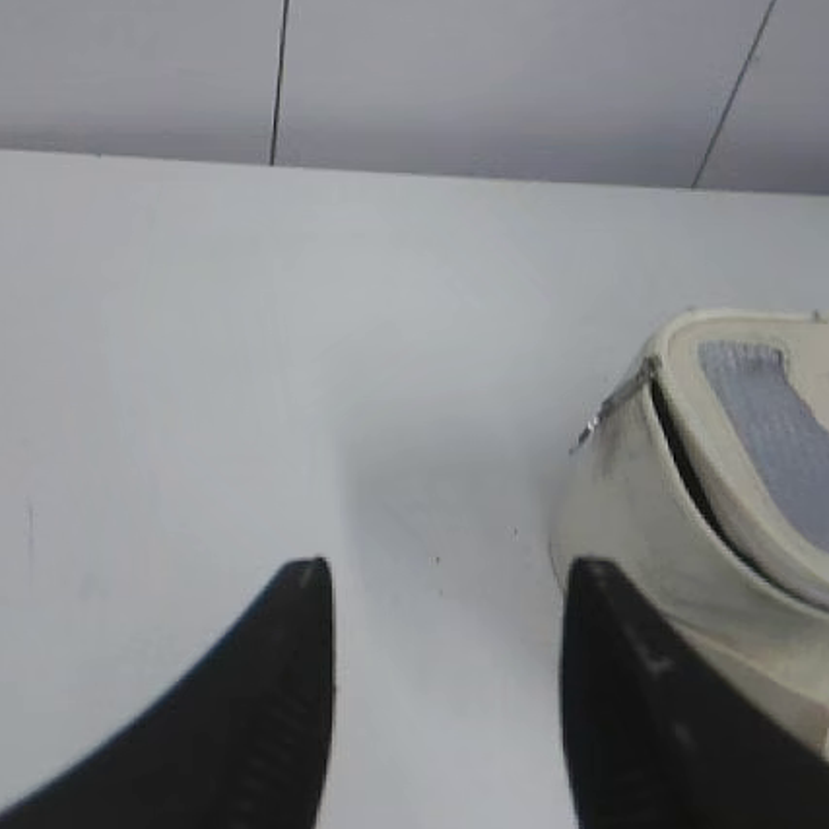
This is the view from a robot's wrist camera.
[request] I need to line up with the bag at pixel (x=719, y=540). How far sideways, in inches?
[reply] 3.9 inches to the right.
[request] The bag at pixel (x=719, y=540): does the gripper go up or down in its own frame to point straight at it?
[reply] Down.
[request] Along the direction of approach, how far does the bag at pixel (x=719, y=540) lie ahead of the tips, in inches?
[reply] 7.8 inches.
